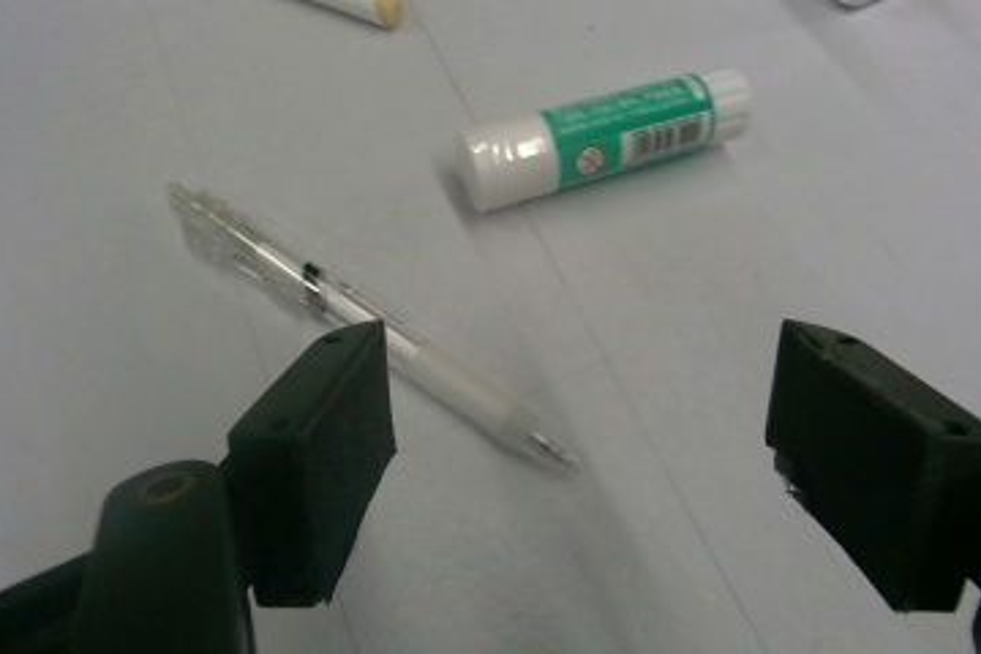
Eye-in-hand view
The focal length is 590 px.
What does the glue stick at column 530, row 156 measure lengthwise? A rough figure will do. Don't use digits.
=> Four inches
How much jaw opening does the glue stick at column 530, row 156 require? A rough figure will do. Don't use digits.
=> One inch
